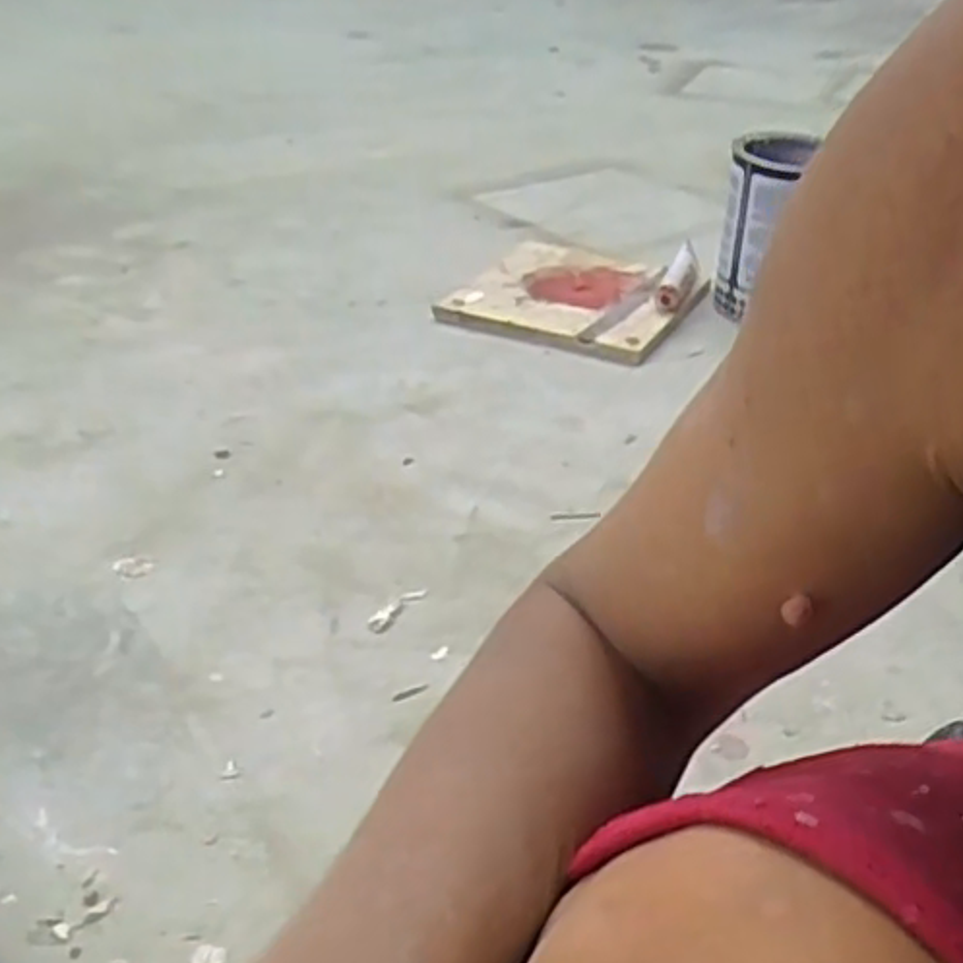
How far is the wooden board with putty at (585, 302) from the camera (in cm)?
146.1
